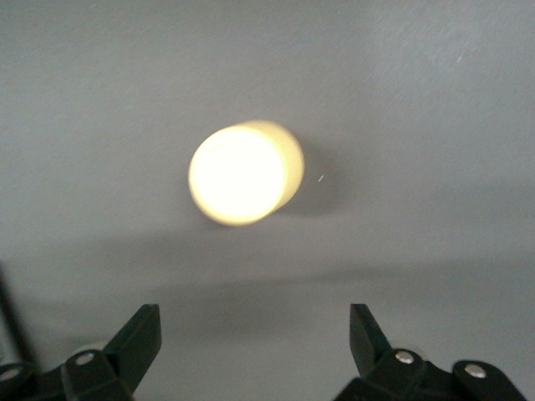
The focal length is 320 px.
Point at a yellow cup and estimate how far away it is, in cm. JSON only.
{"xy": [247, 167], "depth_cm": 18.6}
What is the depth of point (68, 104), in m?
0.274
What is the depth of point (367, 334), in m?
0.120
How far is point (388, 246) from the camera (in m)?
0.273
